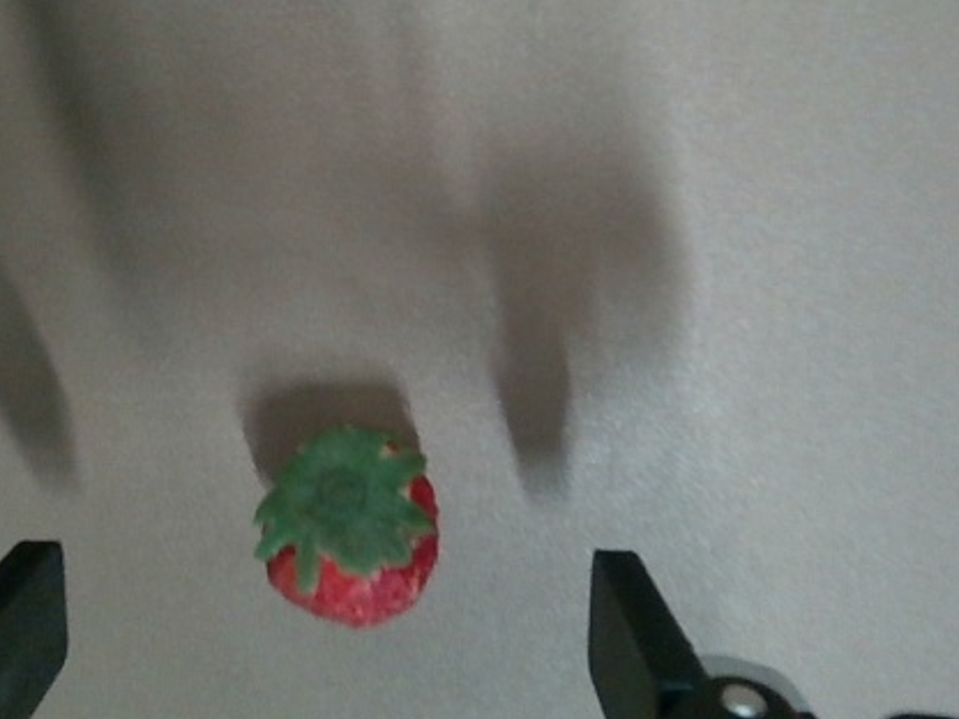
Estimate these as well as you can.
Prompt: From this vantage point, how far off is the strawberry located at x=349, y=524?
Response: 156 mm

Prompt: up/down in my cam frame to face the strawberry located at x=349, y=524
Response: Up

Prompt: What's the lateral misalignment of the strawberry located at x=349, y=524 relative to the jaws?
Response: Right: 4 mm

